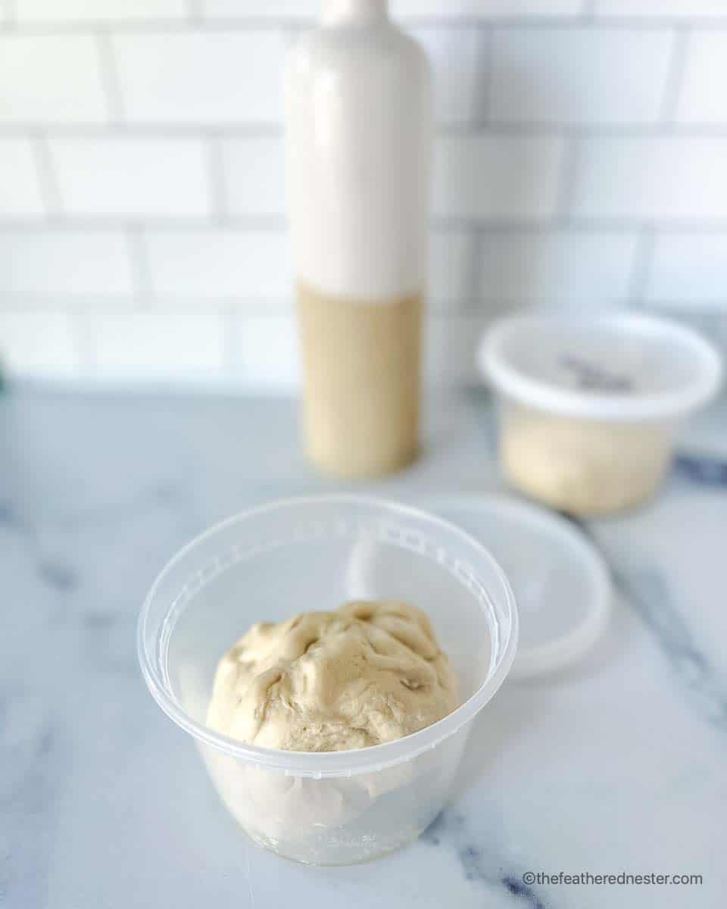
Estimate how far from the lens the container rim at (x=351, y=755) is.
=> 13.6 inches
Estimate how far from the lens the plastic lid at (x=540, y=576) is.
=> 18.9 inches
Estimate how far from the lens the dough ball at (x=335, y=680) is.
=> 14.5 inches
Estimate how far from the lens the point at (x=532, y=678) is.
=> 17.1 inches
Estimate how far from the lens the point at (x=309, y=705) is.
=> 14.4 inches
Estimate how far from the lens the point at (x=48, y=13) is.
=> 20.0 inches
